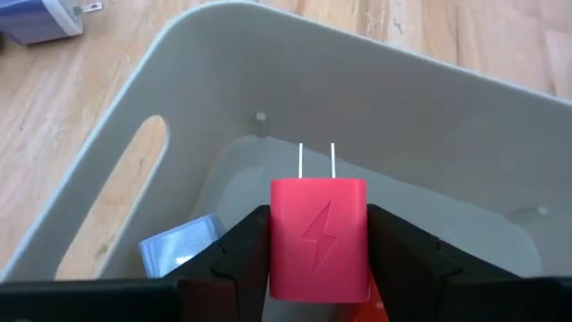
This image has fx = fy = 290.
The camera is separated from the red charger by 0.09 metres.
